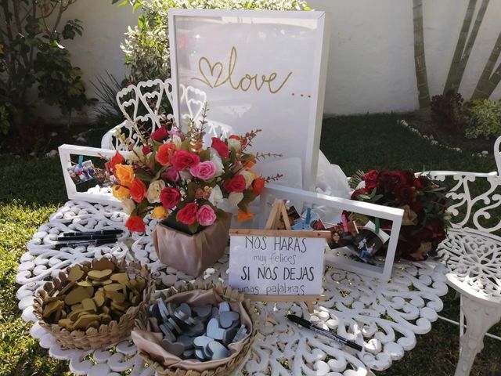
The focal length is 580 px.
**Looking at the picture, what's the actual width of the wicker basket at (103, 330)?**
202 millimetres wide.

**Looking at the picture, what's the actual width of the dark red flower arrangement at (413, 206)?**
216 millimetres wide.

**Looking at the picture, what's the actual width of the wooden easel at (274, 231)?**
180 millimetres wide.

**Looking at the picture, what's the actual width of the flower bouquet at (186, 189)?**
306 millimetres wide.

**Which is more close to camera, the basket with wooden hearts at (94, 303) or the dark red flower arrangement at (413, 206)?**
The closer one is the basket with wooden hearts.

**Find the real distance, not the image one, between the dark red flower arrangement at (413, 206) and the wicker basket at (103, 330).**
That's roughly 689 millimetres.

